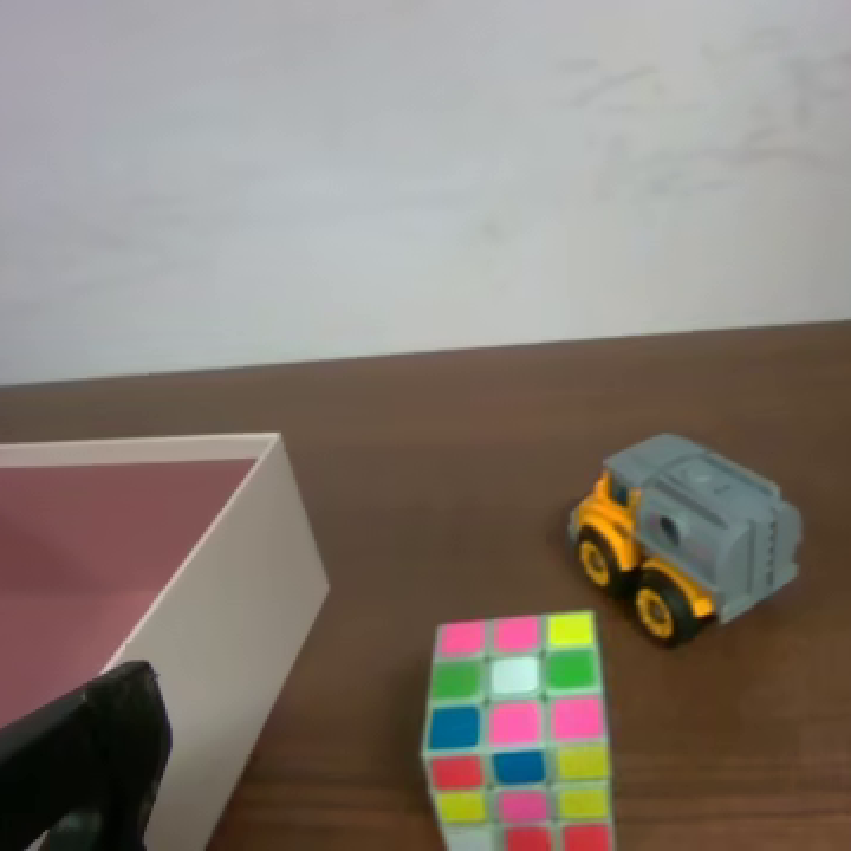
pre-approach fingertip alignment for the multicoloured cube: Left 0.2 inches, down 4.3 inches
the yellow-grey toy truck distance (gripper tips): 8.5 inches
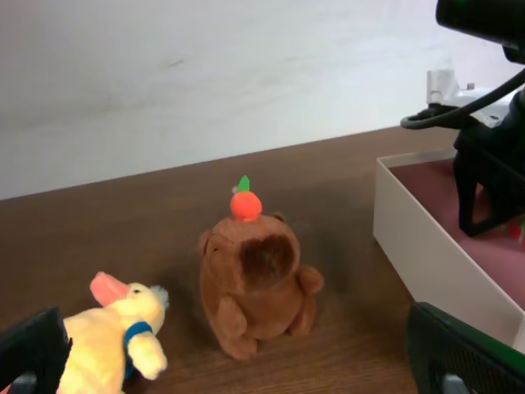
pre-approach fingertip alignment for the yellow duck plush: Left 3.6 inches, down 5.1 inches
the box @ (x=475, y=282) distance (gripper tips): 7.3 inches
